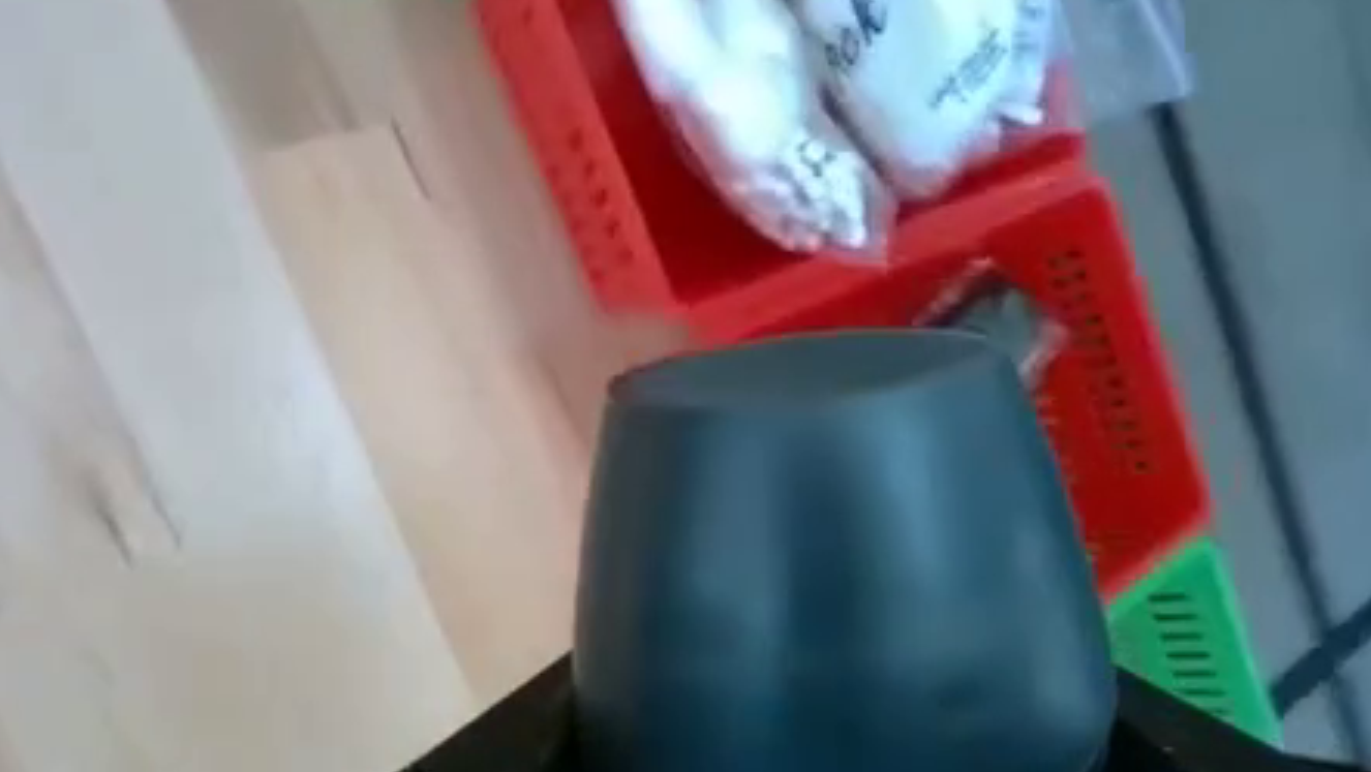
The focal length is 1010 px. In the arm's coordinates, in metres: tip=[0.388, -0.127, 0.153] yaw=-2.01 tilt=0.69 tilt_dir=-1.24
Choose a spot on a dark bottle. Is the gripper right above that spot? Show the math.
Dark bottle: pixel (839, 621)
Spot straight below the gripper: (444, 647)
Error right in the image ≈ -0.022 m, ignoring height (the point only appears right of the landing spot because of the viewpoint)
Error up in the image ≈ 0.006 m
Image right, in the arm's axes = (cos(yaw), sin(yaw)) = (cos(-2.01), sin(-2.01)) = (-0.425, -0.905)
Image up, in the arm's axes = (-sin(yaw), cos(yaw)) = (0.905, -0.425)
Move = error right × image right + error up × image up = -0.022 × (-0.425, -0.905) + 0.006 × (0.905, -0.425) = (0.015, 0.017) m
Goal = tip + move = (0.388, -0.127) + (0.015, 0.017) = (0.403, -0.110) m
Distance to move = √(0.015² + 0.017²) = 0.023 m
Lined up (within 0.02 m)? 0.023 ≥ 0.02, so no
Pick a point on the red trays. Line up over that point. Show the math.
Red trays: pixel (987, 296)
Spot straight below the gripper: (444, 647)
Error right in the image ≈ 0.154 m
Error up in the image ≈ 0.107 m
Image right, in the arm's axes = (cos(yaw), sin(yaw)) = (cos(-2.01), sin(-2.01)) = (-0.425, -0.905)
Image up, in the arm's axes = (-sin(yaw), cos(yaw)) = (0.905, -0.425)
Move = error right × image right + error up × image up = 0.154 × (-0.425, -0.905) + 0.107 × (0.905, -0.425) = (0.031, -0.185) m
Goal = tip + move = (0.388, -0.127) + (0.031, -0.185) = (0.419, -0.312) m
Distance to move = √(0.031² + (-0.185)²) = 0.188 m
Already lined up (within 0.02 m)? 0.188 ≥ 0.02, so no
